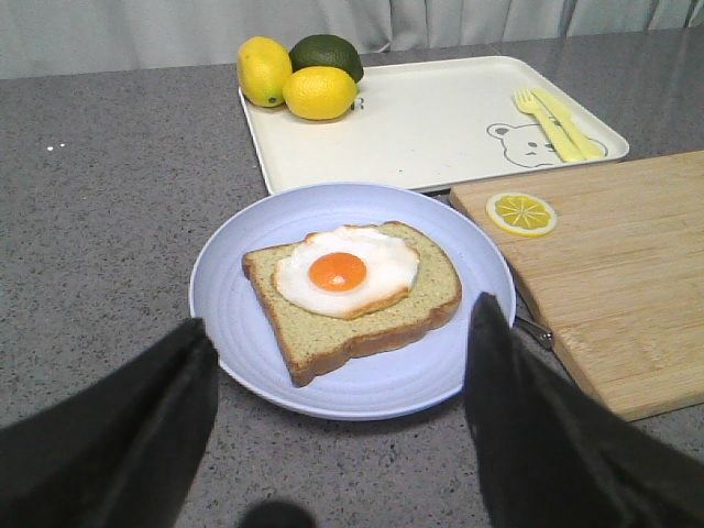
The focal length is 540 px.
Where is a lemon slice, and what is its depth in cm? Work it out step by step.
Location: (524, 215)
Edges: (487, 205), (556, 223)
Apparent span = sqrt((556 - 487)^2 + (223 - 205)^2) = 71 px
Actual span: about 5.8 cm
Distance = focal length * actual span / apparent span = 540 * 5.8 / 71 = 44.1 cm
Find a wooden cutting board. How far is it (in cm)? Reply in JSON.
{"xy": [614, 279], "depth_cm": 40.5}
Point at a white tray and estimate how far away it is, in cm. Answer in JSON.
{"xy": [436, 125], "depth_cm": 60.9}
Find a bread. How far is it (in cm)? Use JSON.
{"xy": [316, 343], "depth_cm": 34.3}
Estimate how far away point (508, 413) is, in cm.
9.4
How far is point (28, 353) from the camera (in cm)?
35.9
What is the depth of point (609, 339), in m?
0.362
